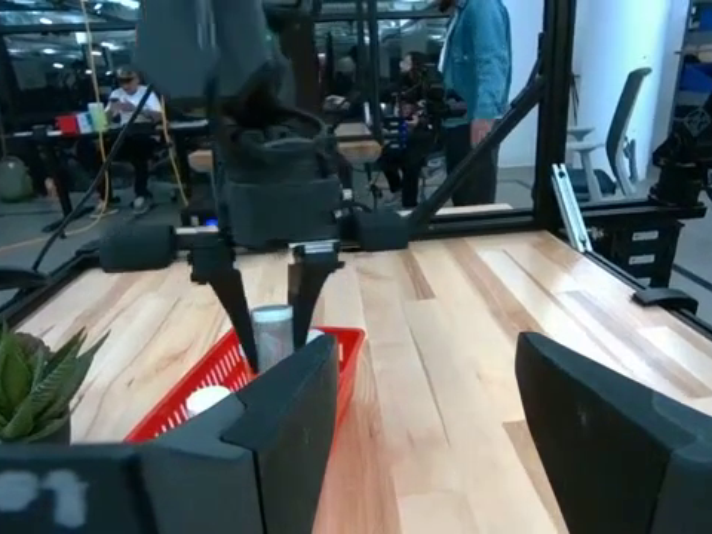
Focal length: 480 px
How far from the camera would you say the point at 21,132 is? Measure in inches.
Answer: 159.1 inches
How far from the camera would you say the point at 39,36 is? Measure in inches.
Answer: 154.9 inches
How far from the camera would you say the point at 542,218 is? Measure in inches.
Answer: 31.1 inches
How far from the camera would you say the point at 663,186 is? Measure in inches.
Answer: 32.2 inches
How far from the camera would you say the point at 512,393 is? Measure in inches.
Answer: 15.2 inches
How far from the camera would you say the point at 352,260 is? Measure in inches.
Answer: 28.0 inches
